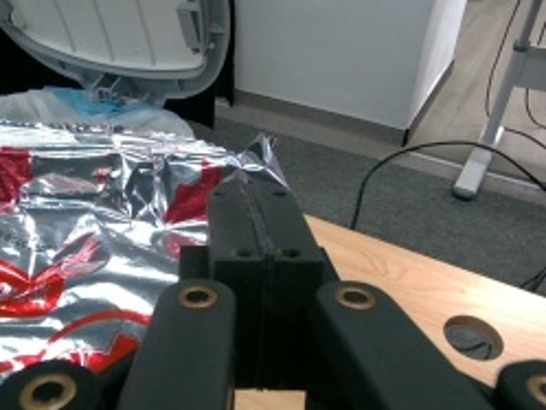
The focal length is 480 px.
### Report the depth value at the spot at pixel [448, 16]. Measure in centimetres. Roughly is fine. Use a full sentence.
The depth of the spot at pixel [448, 16] is 188 centimetres.

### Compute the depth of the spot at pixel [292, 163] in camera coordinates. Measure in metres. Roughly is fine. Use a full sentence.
Looking through the camera, the spot at pixel [292, 163] is about 1.83 metres away.

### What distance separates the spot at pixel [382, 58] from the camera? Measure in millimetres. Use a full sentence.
The z-distance from the camera to the spot at pixel [382, 58] is 1756 millimetres.

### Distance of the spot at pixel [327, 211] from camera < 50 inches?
No.

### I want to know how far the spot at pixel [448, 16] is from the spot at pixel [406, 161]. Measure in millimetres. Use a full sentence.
Between the spot at pixel [448, 16] and the spot at pixel [406, 161], the distance is 578 millimetres.

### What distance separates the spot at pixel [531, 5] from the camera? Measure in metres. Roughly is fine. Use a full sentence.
From the viewpoint of this photo, the spot at pixel [531, 5] is 1.55 metres away.

